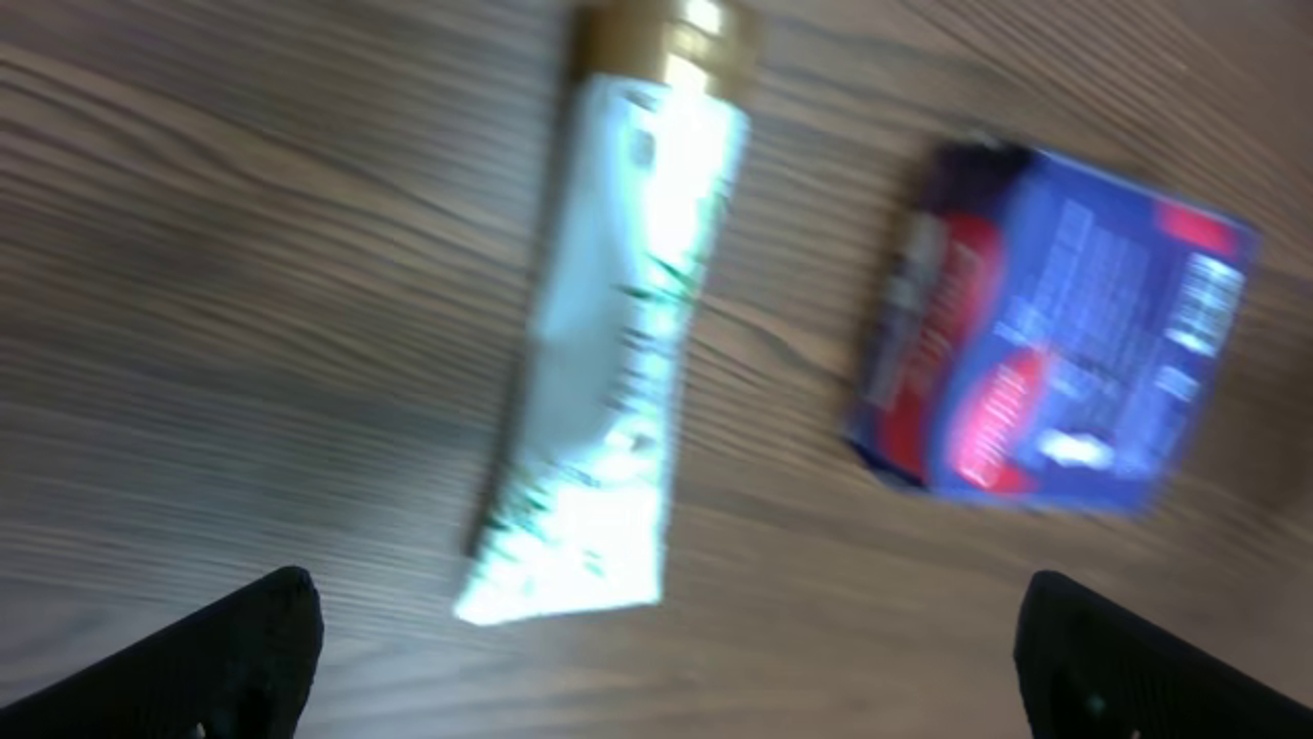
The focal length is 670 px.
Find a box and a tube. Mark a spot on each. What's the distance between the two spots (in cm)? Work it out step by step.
Box: at (1069, 286), depth ≈ 22.5 cm
Tube: at (571, 542), depth ≈ 22.3 cm
Difference in the image plane ≈ 19.0 cm
Depth difference = 22.5 − 22.3 = 0.2 cm
Straight-line distance = √(difference in the image plane² + depth difference²) = √(19.0² + 0.2²) = 19.0 cm
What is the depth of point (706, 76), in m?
0.175
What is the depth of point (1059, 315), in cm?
22.7
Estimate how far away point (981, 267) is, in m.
0.220
